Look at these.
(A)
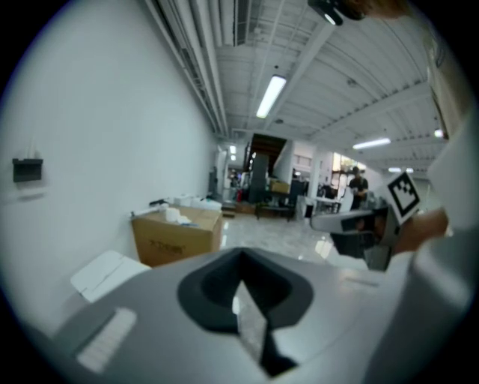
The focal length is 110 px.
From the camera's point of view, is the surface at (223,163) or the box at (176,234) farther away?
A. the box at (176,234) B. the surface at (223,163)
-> B. the surface at (223,163)
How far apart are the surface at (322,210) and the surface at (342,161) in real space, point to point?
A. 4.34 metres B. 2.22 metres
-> B. 2.22 metres
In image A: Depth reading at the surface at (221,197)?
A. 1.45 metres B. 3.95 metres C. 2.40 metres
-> B. 3.95 metres
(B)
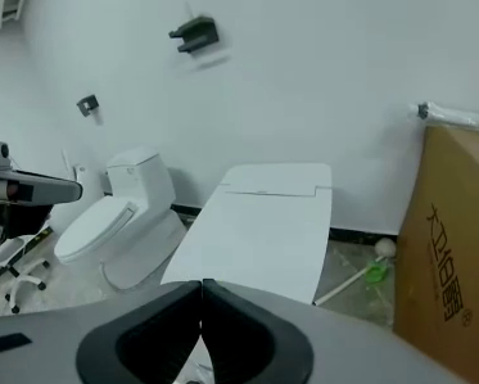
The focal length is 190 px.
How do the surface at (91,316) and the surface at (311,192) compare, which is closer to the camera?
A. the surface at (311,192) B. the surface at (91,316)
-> B. the surface at (91,316)
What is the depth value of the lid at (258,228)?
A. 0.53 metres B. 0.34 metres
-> A. 0.53 metres
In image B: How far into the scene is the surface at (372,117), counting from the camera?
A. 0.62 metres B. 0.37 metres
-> A. 0.62 metres
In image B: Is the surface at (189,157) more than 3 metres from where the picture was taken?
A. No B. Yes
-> A. No
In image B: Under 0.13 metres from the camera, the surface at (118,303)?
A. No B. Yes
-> B. Yes
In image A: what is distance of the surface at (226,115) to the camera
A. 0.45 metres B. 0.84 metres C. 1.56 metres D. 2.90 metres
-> D. 2.90 metres
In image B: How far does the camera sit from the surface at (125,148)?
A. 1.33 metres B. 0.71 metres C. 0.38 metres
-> A. 1.33 metres
